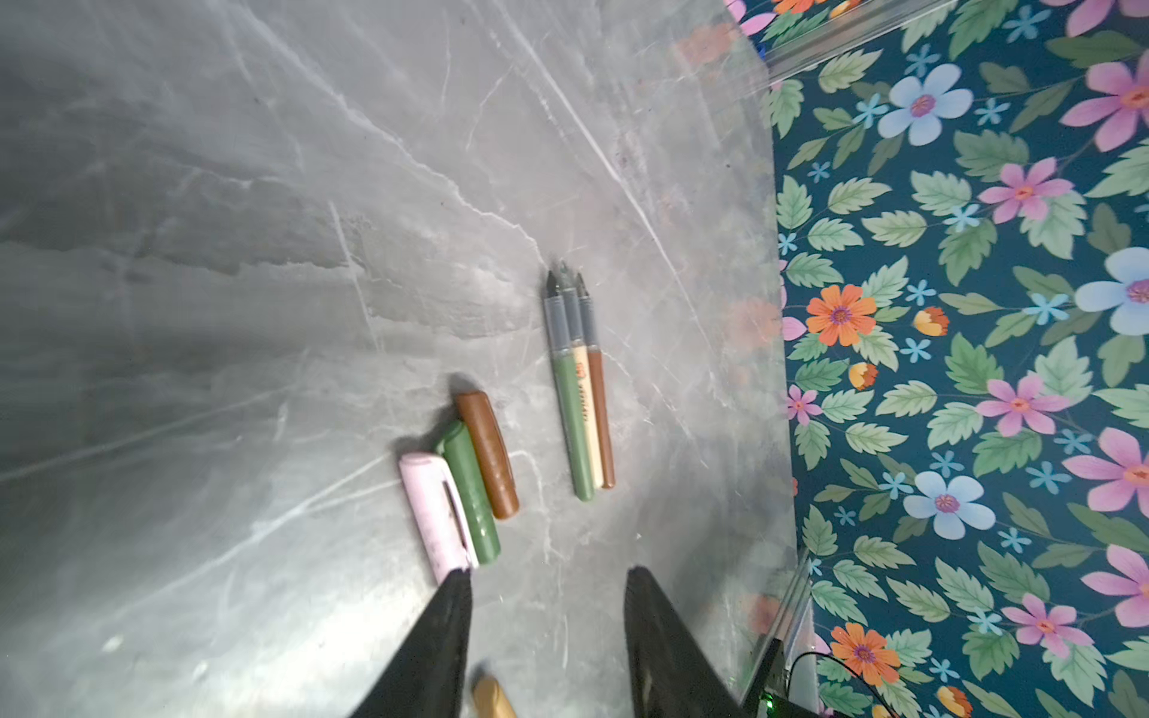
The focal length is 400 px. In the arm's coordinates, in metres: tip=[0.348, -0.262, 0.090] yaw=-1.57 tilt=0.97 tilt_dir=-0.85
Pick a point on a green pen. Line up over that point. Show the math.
Green pen: pixel (552, 305)
Where the gripper would land: (381, 528)
Offset right in the picture ≈ 0.084 m
Offset up in the picture ≈ 0.092 m
Picture right, in the arm's axes = (cos(yaw), sin(yaw)) = (cos(-1.57), sin(-1.57)) = (0.001, -1.000)
Picture up, in the arm's axes = (-sin(yaw), cos(yaw)) = (1.000, 0.001)
Move = offset right × picture right + offset up × picture up = 0.084 × (0.001, -1.000) + 0.092 × (1.000, 0.001) = (0.092, -0.084) m
New position = tip + move = (0.348, -0.262) + (0.092, -0.084) = (0.440, -0.346) m
Length of the move = √(0.092² + (-0.084)²) = 0.125 m
Lined up already (within 0.02 m)? 0.125 ≥ 0.02, so no
